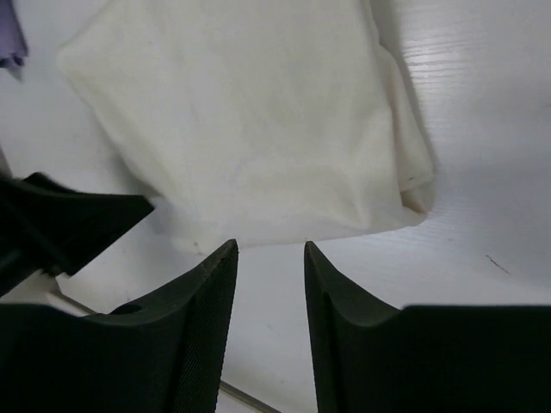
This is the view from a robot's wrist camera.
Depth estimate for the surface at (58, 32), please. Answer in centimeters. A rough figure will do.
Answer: 36
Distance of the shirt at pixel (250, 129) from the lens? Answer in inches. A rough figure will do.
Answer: 10
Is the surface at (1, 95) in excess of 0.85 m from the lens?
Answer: no
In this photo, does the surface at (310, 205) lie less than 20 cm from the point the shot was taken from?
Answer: no
